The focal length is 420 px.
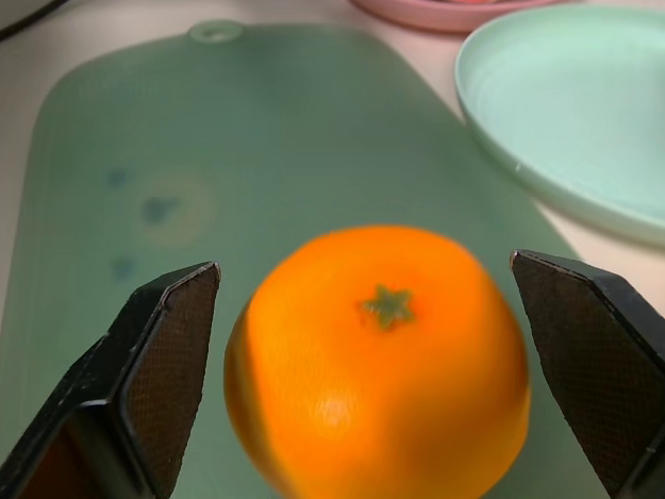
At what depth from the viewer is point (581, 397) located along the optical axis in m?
0.075

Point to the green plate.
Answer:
(584, 121)

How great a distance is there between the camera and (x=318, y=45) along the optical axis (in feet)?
0.854

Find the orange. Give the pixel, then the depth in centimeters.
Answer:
[377, 359], 7.8 centimeters

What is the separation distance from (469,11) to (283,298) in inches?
10.51

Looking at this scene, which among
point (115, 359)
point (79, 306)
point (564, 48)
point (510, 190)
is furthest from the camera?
point (564, 48)

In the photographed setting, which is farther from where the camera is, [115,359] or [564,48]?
[564,48]

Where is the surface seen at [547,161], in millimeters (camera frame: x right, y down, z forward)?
(101, -42, 198)

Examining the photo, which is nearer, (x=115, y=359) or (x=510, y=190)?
(x=115, y=359)

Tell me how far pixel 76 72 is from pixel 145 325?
236 millimetres

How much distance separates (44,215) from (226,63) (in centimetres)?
13.3

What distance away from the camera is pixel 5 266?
0.156m

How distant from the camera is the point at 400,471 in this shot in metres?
0.072

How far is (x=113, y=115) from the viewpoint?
212 mm

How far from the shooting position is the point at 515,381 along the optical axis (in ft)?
0.274

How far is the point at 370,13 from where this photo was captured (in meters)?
0.293

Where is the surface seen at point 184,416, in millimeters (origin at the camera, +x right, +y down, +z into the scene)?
(-26, 30, 74)

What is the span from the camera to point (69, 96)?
0.728ft

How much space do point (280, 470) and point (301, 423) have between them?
0.011m
